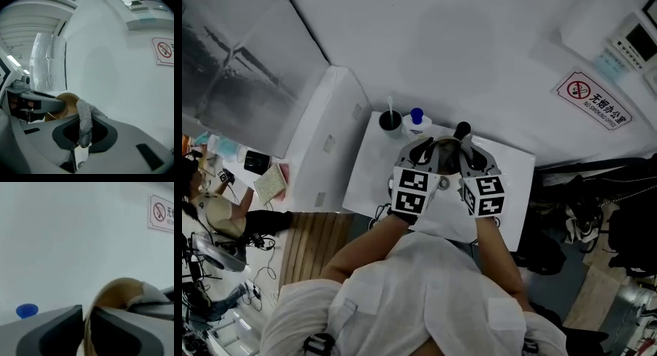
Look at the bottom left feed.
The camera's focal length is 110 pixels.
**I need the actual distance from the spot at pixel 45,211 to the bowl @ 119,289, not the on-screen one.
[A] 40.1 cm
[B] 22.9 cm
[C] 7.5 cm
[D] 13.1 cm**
[B] 22.9 cm

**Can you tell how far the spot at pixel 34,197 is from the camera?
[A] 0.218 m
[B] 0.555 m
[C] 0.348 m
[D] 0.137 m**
[A] 0.218 m

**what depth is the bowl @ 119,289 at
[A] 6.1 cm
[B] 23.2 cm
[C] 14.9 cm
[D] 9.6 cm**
[C] 14.9 cm

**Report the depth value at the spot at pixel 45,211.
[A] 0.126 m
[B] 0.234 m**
[B] 0.234 m

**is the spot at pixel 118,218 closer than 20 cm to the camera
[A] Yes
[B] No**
[B] No

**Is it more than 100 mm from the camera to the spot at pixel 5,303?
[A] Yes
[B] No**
[A] Yes

